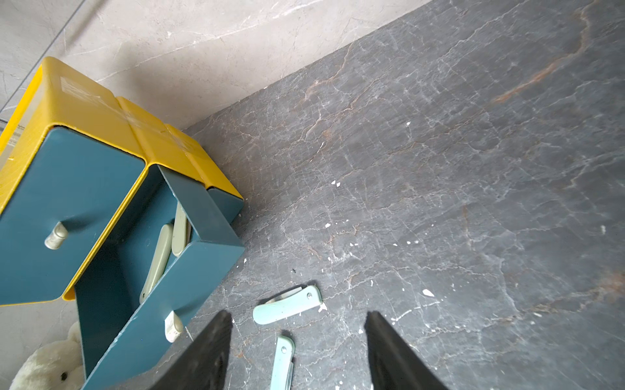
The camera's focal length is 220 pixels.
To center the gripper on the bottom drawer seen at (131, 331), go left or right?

left

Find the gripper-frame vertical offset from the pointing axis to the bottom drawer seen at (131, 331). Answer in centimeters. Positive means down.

9.7

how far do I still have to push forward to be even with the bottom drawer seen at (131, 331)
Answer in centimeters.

5.8

